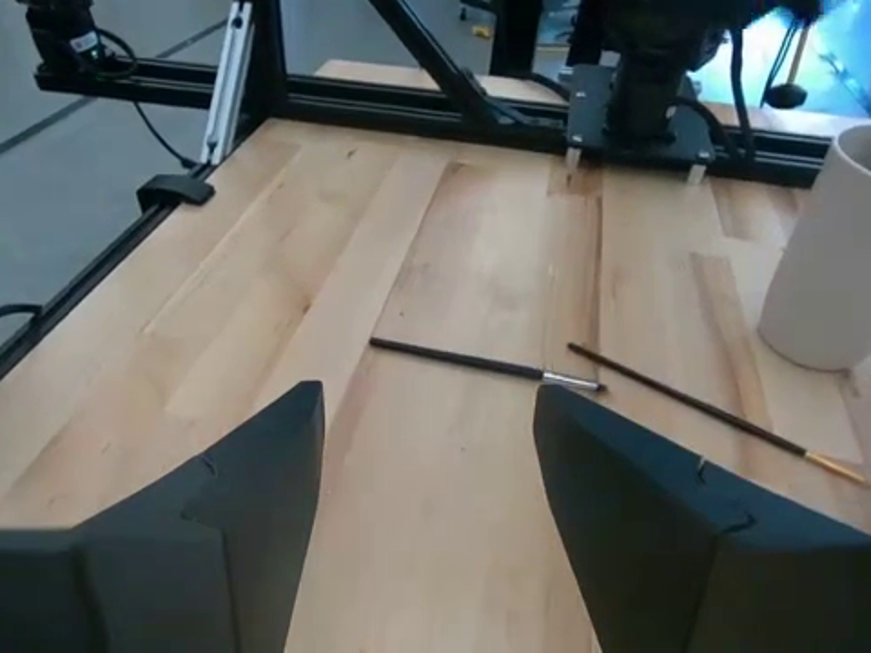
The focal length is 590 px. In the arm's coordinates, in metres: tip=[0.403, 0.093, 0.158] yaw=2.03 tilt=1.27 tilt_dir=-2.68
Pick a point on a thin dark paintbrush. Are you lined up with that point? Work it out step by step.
Thin dark paintbrush: pixel (712, 410)
Spot straight below the gripper: below the image
Offset right in the image ~ 0.173 m
Offset up in the image ~ 0.154 m
Image right, in the arm's axes = (cos(yaw), sin(yaw)) = (cos(2.03), sin(2.03)) = (-0.443, 0.896)
Image up, in the arm's axes = (-sin(yaw), cos(yaw)) = (-0.896, -0.443)
Move = offset right * image right + offset up * image up = 0.173 * (-0.443, 0.896) + 0.154 * (-0.896, -0.443) = (-0.215, 0.087) m
Target = tip + move = (0.403, 0.093) + (-0.215, 0.087) = (0.188, 0.180) m
Length of the move = sqrt((-0.215)**2 + 0.087**2) = 0.232 m
Lined up (within 0.02 m)? 0.232 >= 0.02, so no
